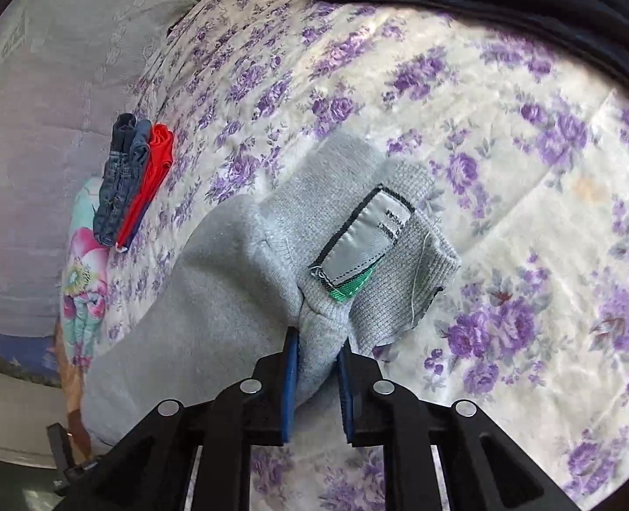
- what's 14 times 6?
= 14 times 6 is 84.
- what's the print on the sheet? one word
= Floral
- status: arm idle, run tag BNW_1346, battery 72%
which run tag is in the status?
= The run tag is BNW_1346.
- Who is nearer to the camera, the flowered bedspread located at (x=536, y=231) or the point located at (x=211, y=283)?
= flowered bedspread
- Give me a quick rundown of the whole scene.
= A black two-jaw gripper is at a grey knit garment lying on a bed with a purple-flowered sheet. The garment has a patch with dark stitching and a bit of green on it. Folded blue and red clothes sit near the edge of the bed on the left.
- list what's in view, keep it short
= Gripper jaws, grey garment, folded clothes, bed sheet
